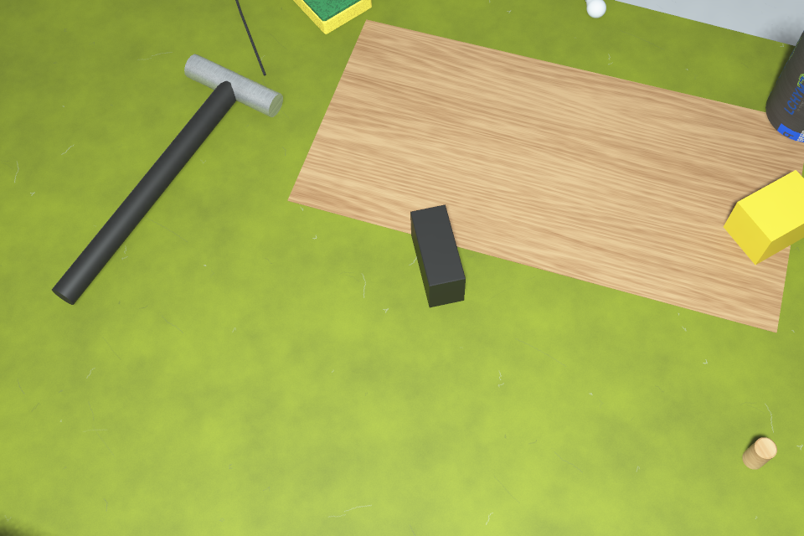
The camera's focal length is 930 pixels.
Prompt: Give the 3D distance separating the cylinder at (x=760, y=453) and the hammer at (x=167, y=167). I need it in cm.
Response: 61.9 cm.

Prompt: How far from the camera would you say the box at (x=437, y=255) is in cm?
Response: 86.0 cm.

Prompt: Tell me the distance from the viewpoint to the hammer at (x=167, y=167). I need it in cm.
Response: 94.4 cm.

Prompt: Tell me the distance from the viewpoint to the cylinder at (x=760, y=453). I need it in cm.
Response: 78.2 cm.

Prompt: camera to point (x=789, y=378) distance pls
I need it in cm.
Response: 85.0 cm.

